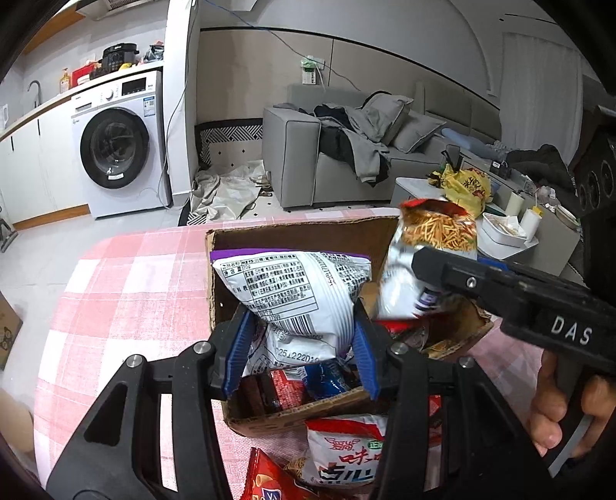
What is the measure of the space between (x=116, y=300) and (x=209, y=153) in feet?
6.664

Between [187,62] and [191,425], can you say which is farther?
[187,62]

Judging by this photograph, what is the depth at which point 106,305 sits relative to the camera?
270mm

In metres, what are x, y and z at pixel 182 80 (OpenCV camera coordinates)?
(-0.751, -1.017, 1.116)

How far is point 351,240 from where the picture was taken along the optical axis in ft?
0.935

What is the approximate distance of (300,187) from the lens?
1.521 m

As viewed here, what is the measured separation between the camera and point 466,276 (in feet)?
0.328

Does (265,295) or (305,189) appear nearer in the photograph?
(265,295)

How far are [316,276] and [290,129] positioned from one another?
131.1cm

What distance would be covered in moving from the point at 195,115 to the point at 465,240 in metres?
2.149

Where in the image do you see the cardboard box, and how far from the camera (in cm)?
[304,235], 26.4 cm

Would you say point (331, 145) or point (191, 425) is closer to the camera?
point (191, 425)

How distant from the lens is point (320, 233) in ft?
0.879

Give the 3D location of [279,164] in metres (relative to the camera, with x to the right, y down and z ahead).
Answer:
(-0.138, -0.503, 1.497)

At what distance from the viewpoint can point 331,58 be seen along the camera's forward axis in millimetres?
1744

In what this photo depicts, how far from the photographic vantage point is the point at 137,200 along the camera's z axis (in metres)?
1.404

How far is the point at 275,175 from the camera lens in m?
1.647

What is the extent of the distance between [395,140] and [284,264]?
6.809 feet
